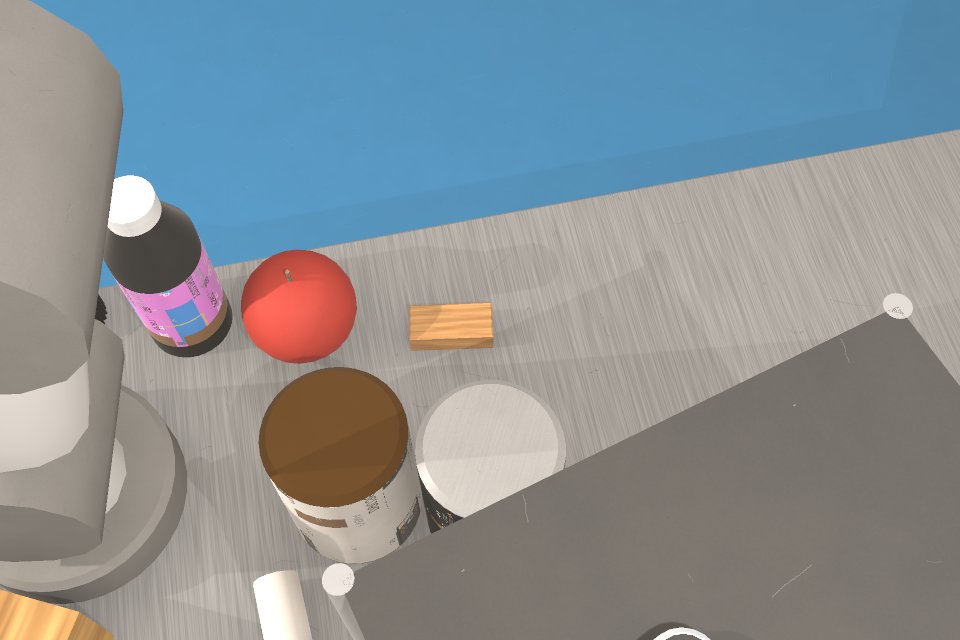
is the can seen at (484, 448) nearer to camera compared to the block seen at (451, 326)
Yes.
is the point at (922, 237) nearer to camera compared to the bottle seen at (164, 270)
No.
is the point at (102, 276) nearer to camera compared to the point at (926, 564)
No.
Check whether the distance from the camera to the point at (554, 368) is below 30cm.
No.
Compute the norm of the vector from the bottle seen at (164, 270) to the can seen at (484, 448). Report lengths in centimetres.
20.6cm.
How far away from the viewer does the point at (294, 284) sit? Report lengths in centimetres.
63.6cm.
